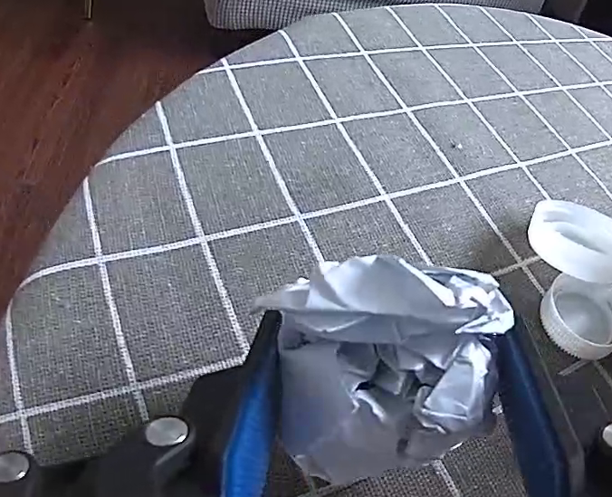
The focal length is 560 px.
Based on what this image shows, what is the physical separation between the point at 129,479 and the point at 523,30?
0.30m

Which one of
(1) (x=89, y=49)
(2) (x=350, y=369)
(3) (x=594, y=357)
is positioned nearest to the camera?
(2) (x=350, y=369)

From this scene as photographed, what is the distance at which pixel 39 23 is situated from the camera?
1.08 metres

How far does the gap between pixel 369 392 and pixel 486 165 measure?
5.43 inches

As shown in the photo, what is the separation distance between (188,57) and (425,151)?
96.0 centimetres

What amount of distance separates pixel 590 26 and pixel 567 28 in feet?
4.21

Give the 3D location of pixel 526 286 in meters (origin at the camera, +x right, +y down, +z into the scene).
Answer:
(0.073, 0.014, 0.175)

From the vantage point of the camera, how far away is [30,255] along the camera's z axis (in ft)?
2.44

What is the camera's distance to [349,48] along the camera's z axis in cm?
24.2

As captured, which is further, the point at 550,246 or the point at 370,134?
the point at 370,134

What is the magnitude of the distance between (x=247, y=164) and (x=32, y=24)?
3.815ft

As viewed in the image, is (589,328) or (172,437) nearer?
(172,437)

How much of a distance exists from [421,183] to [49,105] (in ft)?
3.05

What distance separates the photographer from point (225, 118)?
0.665 ft

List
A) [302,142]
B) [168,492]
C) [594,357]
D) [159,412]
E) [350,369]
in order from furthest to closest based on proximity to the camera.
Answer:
[302,142] → [594,357] → [159,412] → [350,369] → [168,492]

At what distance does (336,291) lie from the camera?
102 millimetres

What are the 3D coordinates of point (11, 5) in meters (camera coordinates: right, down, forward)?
(-0.735, -0.548, 1.114)

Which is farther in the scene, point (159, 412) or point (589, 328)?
point (589, 328)

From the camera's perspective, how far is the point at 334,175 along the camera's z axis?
0.19 meters

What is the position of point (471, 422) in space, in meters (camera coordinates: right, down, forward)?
(0.029, 0.033, 0.097)

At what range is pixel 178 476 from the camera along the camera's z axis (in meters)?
0.08

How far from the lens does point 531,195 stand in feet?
0.66

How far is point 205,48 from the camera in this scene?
108.3 centimetres
